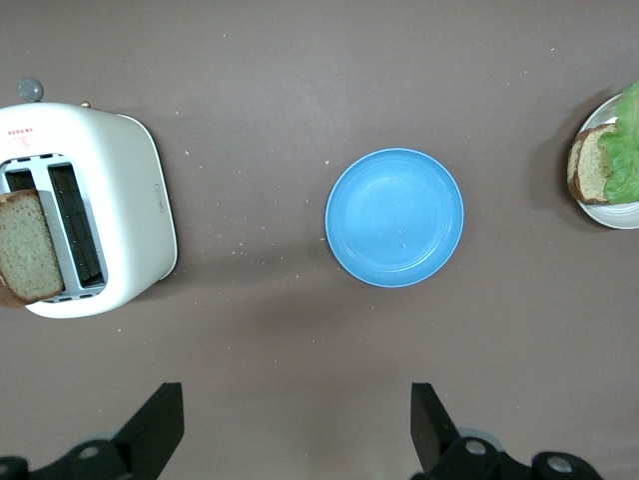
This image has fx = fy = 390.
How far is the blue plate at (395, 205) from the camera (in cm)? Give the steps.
Real size ~ 19.9 cm
Edge pixels: (394, 148), (394, 286)
Size in pixels = 286 - 148 = 138 px
Depth = focal length * real size / size in pixels = 390 * 19.9 / 138 = 56.2 cm
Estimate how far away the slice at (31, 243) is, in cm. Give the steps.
Real size ~ 11.4 cm
Edge pixels: (31, 189), (31, 303)
Size in pixels = 303 - 189 = 114 px
Depth = focal length * real size / size in pixels = 390 * 11.4 / 114 = 39.0 cm
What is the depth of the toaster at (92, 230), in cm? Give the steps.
Real size ~ 21.2 cm
Edge pixels: (64, 104), (110, 309)
Size in pixels = sqrt((110 - 64)**2 + (309 - 104)**2) = 210 px
Depth = focal length * real size / size in pixels = 390 * 21.2 / 210 = 39.4 cm
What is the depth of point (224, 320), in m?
0.591
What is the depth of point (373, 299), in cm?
59.6
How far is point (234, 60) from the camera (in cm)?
52.0
